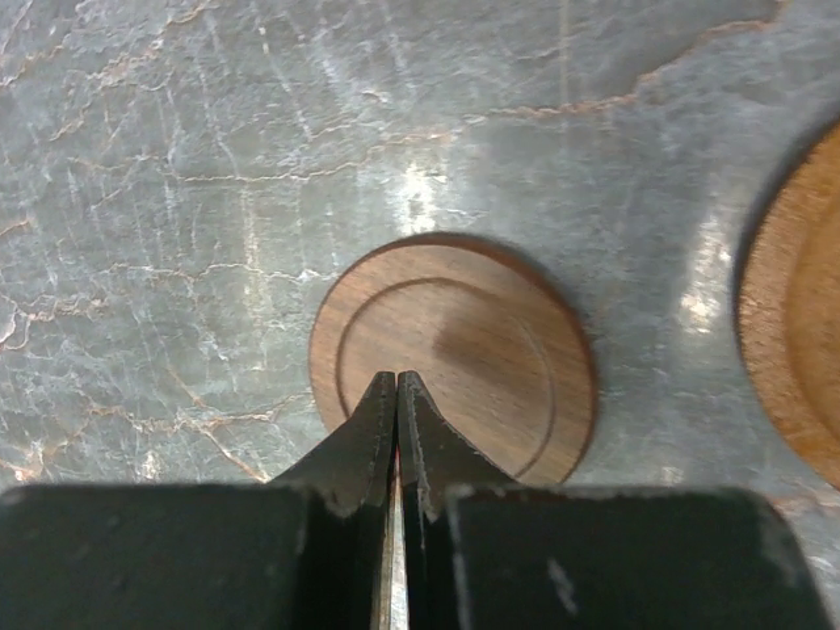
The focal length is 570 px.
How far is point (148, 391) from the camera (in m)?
0.23
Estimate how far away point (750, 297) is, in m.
0.13
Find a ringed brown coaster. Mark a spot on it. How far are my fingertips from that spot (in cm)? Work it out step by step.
Where the fingertips would meet: at (398, 382), depth ~ 14.9 cm
Ringed brown coaster: at (441, 309), depth ~ 16.2 cm
Forward = object depth - fingertip depth = 16.2 - 14.9 = 1.3 cm
Right of the fingertips ~ 1.2 cm
Down from the fingertips ~ -1.9 cm
Total distance = sqrt(forward**2 + right**2 + down**2) = sqrt(1.3**2 + 1.2**2 + (-1.9)**2) = 2.6 cm
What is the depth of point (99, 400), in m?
0.24
